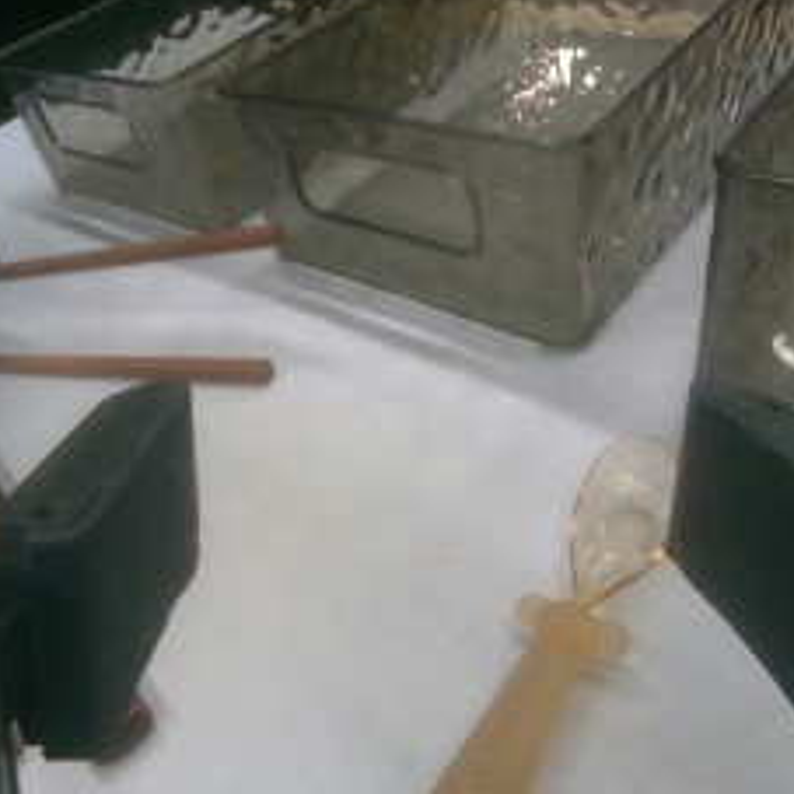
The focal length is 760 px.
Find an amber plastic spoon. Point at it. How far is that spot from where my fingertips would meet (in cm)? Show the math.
Where the fingertips would meet: at (426, 419), depth ≈ 11.2 cm
Amber plastic spoon: at (603, 515), depth ≈ 20.8 cm
Forward = object depth - fingertip depth = 20.8 - 11.2 = 9.6 cm
Right of the fingertips ≈ 5.6 cm
Down from the fingertips ≈ 3.2 cm
Total distance = √(forward² + right² + down²) = √(9.6² + 5.6² + 3.2²) = 11.6 cm
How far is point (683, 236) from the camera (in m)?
0.29
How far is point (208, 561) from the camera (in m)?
0.22
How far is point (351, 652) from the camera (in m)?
0.19
